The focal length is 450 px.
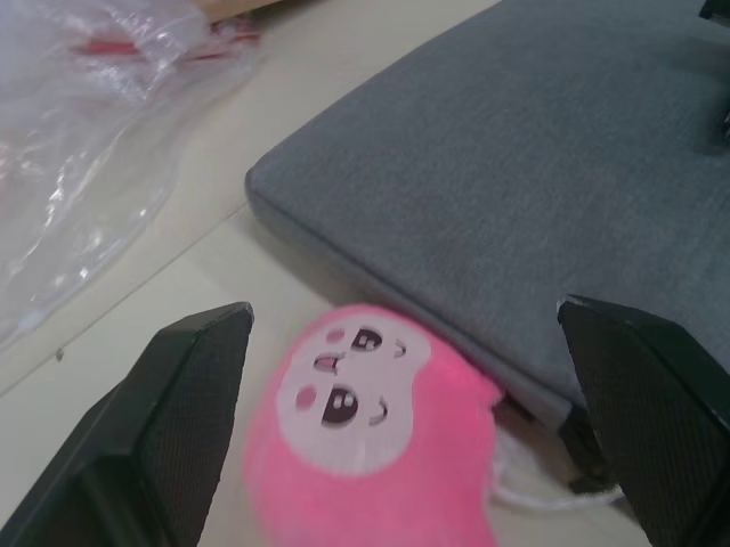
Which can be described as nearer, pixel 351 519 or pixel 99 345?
pixel 351 519

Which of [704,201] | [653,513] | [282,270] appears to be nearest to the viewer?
[653,513]

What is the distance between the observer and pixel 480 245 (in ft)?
0.628

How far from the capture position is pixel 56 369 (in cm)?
22.3

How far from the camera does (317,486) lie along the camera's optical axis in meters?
0.132

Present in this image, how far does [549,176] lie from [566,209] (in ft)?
0.073

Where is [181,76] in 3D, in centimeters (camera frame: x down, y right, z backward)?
(-14.5, -13.5, -32.8)

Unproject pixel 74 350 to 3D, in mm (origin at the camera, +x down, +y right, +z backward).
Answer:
(40, -150, -229)

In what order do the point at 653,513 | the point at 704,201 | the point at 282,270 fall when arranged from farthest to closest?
the point at 282,270, the point at 704,201, the point at 653,513

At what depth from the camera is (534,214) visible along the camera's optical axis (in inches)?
7.69

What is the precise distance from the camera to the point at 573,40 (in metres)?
0.281

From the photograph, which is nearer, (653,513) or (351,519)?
(653,513)

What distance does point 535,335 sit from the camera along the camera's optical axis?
0.545ft

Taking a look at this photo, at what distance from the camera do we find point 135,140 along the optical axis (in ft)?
0.990

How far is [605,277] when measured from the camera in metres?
0.171

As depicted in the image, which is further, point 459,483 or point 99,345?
point 99,345

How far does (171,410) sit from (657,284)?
171 mm

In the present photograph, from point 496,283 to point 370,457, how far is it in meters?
0.086

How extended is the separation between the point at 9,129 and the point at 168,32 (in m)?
0.122

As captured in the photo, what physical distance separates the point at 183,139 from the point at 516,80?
230 mm

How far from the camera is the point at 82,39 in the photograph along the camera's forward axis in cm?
28.2

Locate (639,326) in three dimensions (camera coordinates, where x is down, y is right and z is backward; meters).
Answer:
(0.009, 0.046, -0.075)
